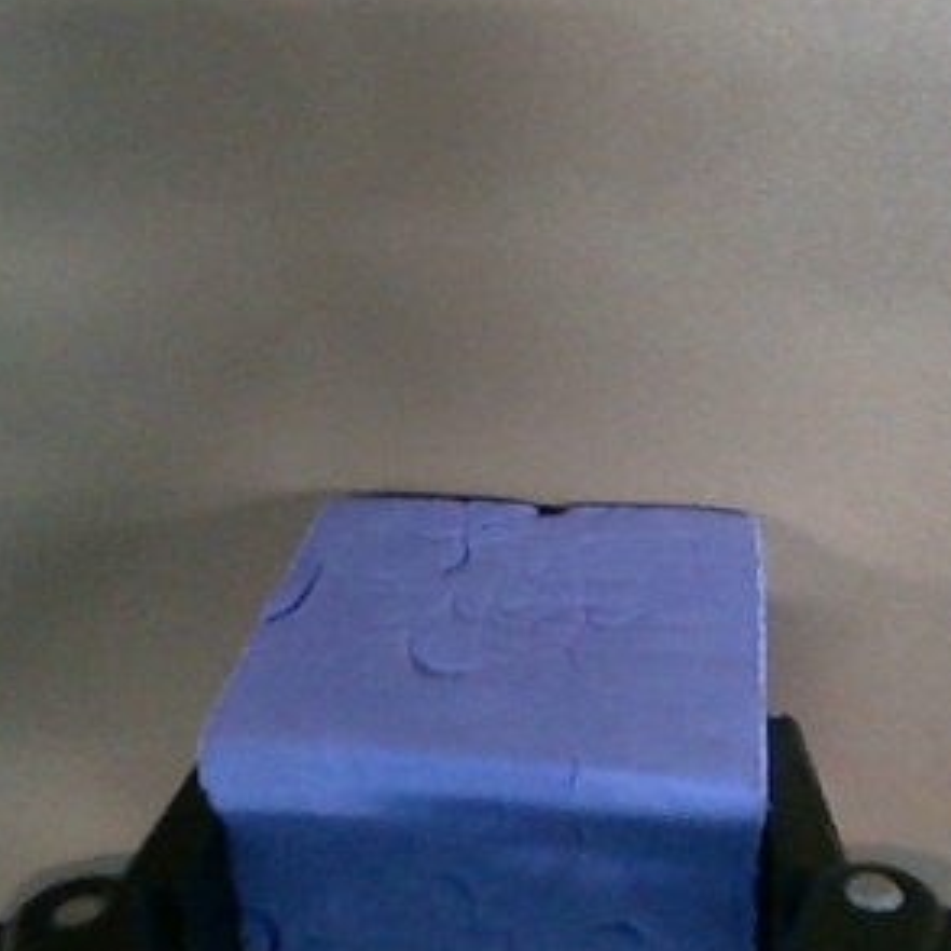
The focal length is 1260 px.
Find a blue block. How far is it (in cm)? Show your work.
Position in the image: (480, 761)
Edge pixels: (208, 792), (765, 792)
Span in pixels = 765 - 208 = 557 px
Physical span ~ 5.5 cm
Depth = focal length * physical span / span in pixels = 1260 * 5.5 / 557 = 12.4 cm
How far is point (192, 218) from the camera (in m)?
0.174
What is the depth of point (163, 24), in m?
0.166
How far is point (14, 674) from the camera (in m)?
0.199
